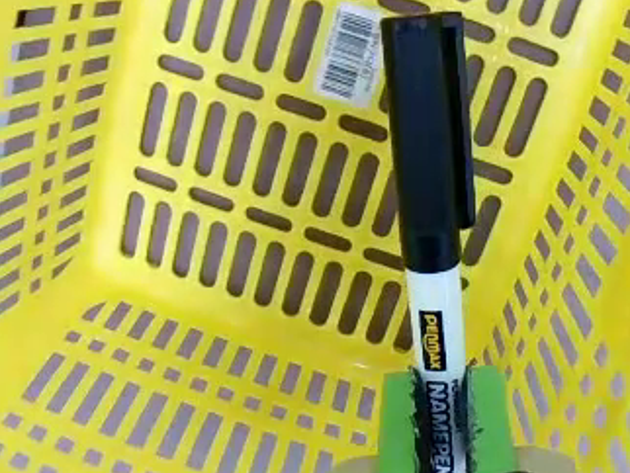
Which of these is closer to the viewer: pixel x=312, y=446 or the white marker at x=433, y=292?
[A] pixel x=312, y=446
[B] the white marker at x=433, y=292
B
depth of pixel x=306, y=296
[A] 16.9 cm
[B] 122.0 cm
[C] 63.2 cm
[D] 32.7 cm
D
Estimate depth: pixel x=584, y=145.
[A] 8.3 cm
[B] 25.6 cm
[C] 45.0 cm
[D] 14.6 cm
B
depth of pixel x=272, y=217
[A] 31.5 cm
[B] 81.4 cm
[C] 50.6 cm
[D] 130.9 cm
A
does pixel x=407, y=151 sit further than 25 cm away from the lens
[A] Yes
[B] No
B
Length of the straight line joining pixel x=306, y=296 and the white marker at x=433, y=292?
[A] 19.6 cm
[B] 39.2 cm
A
